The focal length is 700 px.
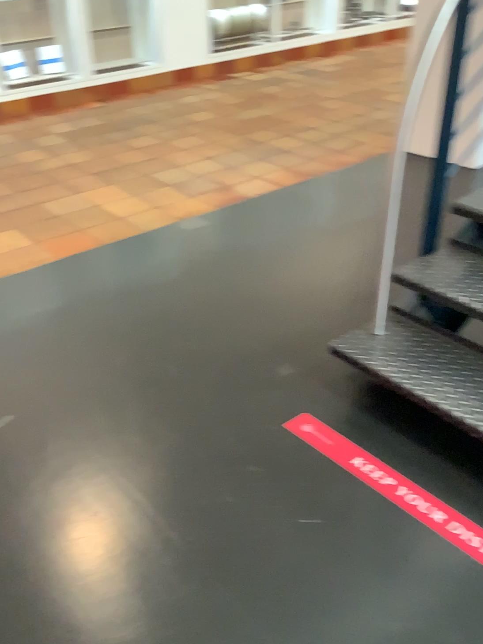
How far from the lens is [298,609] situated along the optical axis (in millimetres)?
1680

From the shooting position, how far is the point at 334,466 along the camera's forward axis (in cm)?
211

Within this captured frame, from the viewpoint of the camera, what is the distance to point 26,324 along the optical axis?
285cm

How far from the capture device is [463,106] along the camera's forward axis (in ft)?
14.0

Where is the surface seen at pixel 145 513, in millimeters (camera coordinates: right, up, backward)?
(-267, -534, -1950)

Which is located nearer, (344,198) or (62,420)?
(62,420)

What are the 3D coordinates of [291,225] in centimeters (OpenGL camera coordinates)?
(26, 51, -371)

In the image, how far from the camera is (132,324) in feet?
9.35

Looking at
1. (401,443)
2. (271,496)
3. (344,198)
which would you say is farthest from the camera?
(344,198)

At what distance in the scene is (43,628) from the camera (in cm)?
163

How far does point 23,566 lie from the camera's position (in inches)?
70.2

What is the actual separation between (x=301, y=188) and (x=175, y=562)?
283 centimetres

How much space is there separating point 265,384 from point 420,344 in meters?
0.55

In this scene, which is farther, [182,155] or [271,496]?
[182,155]

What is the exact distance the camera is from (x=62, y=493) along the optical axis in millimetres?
2015

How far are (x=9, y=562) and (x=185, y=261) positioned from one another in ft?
6.04

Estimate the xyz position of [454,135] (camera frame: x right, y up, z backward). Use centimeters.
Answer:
(127, 111, -424)

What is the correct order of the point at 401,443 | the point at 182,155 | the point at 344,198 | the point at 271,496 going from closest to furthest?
the point at 271,496 < the point at 401,443 < the point at 344,198 < the point at 182,155

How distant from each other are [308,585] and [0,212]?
9.69 ft

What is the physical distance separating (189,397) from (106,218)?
1.73m

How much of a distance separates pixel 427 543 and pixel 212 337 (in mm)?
1197

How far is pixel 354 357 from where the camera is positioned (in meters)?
2.31
